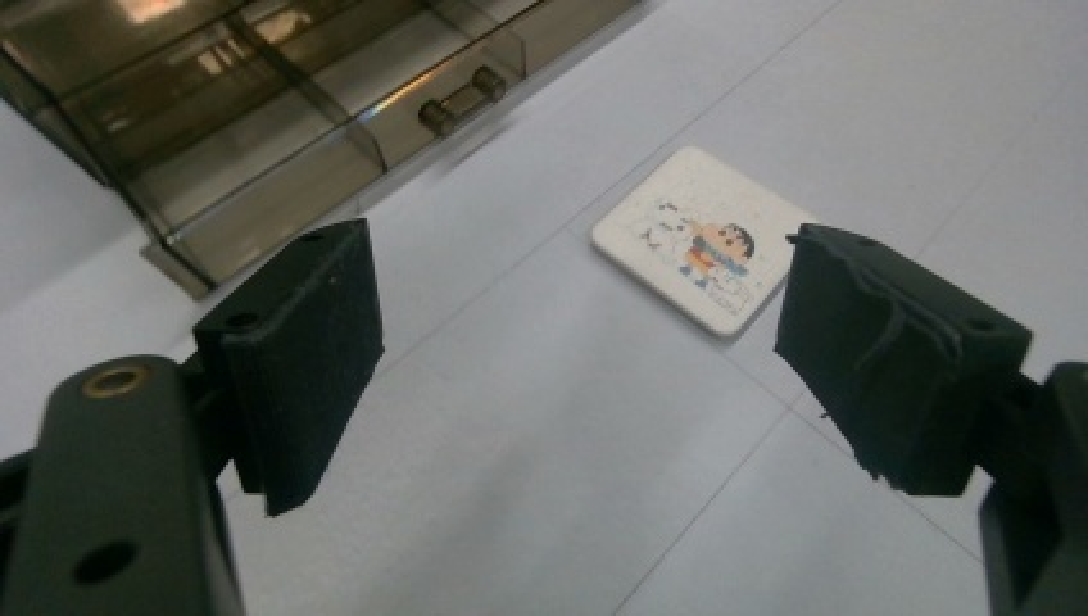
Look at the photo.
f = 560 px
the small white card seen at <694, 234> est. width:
5.6 cm
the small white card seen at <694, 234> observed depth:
18.4 cm
